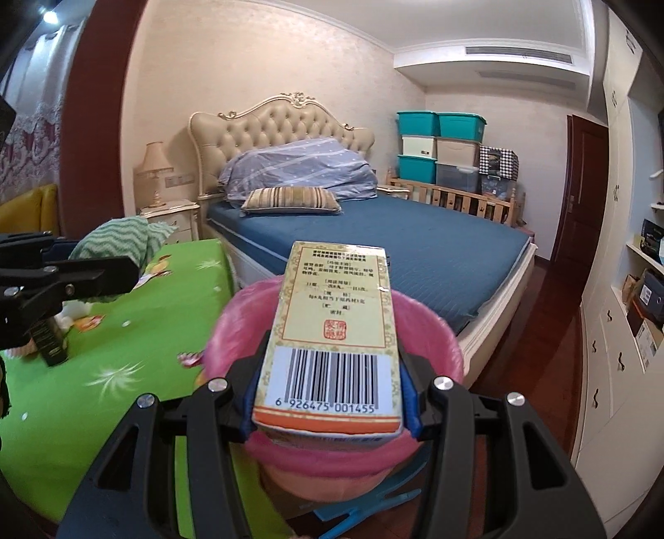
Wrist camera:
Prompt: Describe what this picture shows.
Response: A robot gripper holds a small printed carton over a pink-lined bin in a bedroom with a large blue-sheeted bed, a green-covered bed and stacked storage boxes.

Prompt: Which of these two is further from the camera: the yellowish carton at pixel (x=332, y=328), the bin at pixel (x=440, y=344)?
Response: The bin

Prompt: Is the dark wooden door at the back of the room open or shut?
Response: Shut

Prompt: Length of the straight line joining the yellowish carton at pixel (x=332, y=328) and the bin at pixel (x=440, y=344) in centimeters?
Response: 17.9 centimeters

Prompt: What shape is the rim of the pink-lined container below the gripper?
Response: Round

